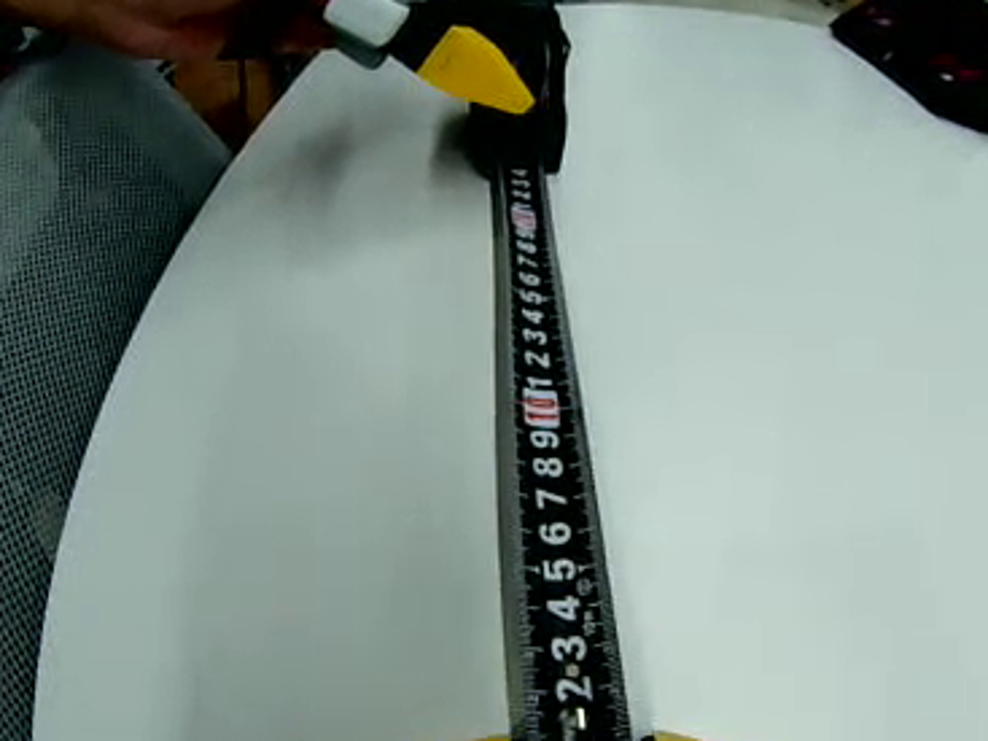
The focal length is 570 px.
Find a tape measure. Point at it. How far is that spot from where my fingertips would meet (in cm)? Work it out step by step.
Where the fingertips would meet: at (598, 717), depth: about 12.5 cm
Tape measure: at (563, 650), depth: about 12.8 cm
Forward = object depth - fingertip depth = 12.8 - 12.5 = 0.3 cm
Right of the fingertips: about -0.8 cm
Down from the fingertips: about -1.6 cm
Distance = sqrt(forward^2 + right^2 + down^2) = sqrt(0.3^2 + (-0.8)^2 + (-1.6)^2) = 1.8 cm
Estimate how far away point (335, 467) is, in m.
0.167
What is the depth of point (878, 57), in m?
0.383
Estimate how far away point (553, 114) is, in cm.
22.4
